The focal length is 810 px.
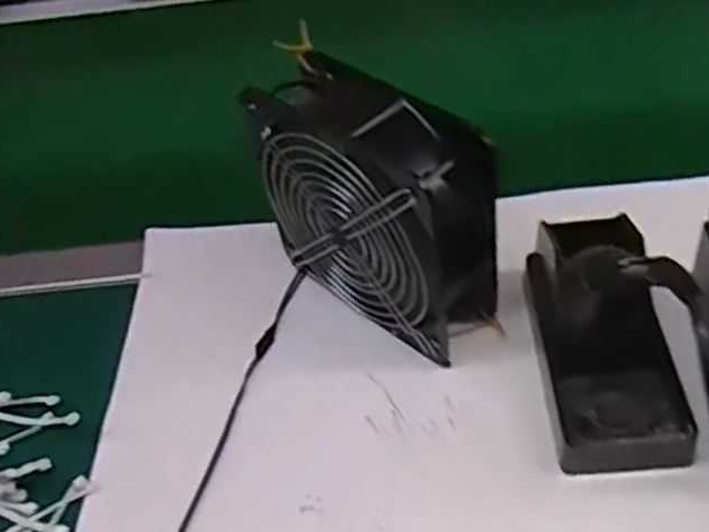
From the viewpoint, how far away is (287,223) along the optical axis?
528 mm

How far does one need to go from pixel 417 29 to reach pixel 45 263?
50.1 cm

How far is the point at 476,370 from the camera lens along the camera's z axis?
0.482 m

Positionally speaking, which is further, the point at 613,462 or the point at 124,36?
the point at 124,36

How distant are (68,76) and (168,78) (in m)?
0.113

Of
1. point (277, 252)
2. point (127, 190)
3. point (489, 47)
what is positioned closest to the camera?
point (277, 252)

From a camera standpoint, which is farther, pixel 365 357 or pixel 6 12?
pixel 6 12

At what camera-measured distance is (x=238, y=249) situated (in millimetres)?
572

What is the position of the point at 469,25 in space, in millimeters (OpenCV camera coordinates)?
(128, -268, 892)

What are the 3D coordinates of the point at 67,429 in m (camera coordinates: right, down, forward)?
(-0.165, 0.094, 0.474)

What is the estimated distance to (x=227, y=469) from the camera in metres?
0.456

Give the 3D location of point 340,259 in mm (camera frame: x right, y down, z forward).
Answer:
(-9, -4, 487)

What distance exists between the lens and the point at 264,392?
494 mm

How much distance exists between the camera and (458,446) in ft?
1.483

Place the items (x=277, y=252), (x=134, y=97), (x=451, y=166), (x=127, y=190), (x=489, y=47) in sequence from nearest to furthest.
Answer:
(x=451, y=166)
(x=277, y=252)
(x=489, y=47)
(x=134, y=97)
(x=127, y=190)

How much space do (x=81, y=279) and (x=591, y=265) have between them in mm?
358

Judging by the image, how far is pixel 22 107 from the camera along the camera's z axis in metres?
1.000

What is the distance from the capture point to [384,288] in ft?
1.580

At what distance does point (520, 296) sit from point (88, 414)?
272 mm

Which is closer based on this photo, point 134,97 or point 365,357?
point 365,357

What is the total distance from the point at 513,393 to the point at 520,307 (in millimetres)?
57

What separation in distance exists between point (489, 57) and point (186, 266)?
48.0 centimetres

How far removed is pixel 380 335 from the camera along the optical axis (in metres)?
0.501
